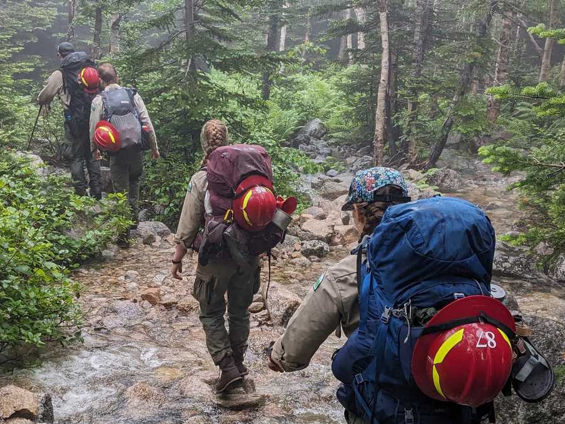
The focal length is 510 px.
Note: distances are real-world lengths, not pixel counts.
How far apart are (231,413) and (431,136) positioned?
15063 millimetres

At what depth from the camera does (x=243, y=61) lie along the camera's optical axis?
36.5ft

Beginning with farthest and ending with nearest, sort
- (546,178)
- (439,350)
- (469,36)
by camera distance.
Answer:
(469,36) > (546,178) > (439,350)

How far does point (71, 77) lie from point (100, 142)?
5.38ft

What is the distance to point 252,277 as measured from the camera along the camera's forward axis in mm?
4859

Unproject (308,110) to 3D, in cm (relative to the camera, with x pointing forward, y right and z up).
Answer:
(2351, 117, 467)

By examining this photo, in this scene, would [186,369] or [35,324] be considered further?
[186,369]

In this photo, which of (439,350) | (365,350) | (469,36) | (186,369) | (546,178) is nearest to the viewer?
(439,350)

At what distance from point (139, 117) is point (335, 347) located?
4.89 m

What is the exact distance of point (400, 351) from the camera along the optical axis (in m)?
2.17

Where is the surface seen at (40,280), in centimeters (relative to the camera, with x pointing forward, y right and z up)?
(463, -226, -64)

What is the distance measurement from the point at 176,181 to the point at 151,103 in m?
1.83

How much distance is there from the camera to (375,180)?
3048 mm

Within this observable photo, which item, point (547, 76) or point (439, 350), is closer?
point (439, 350)

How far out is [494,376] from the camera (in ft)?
6.47

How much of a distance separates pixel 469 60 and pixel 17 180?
496 inches

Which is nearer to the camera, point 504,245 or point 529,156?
point 529,156

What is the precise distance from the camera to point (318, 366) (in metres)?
5.71

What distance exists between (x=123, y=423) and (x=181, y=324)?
2.69 m

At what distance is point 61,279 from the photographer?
481cm

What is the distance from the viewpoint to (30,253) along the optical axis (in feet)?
14.4

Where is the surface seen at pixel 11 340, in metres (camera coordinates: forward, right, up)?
(4.08, -2.23, -1.06)

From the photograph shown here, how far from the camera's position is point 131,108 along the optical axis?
8.13 metres
